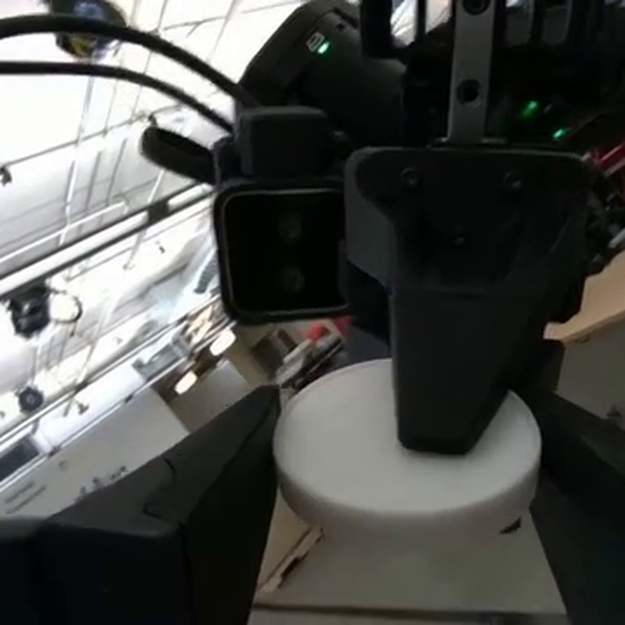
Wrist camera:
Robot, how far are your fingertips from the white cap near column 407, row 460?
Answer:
The gap between the jaw tips and the white cap near column 407, row 460 is about 20mm.
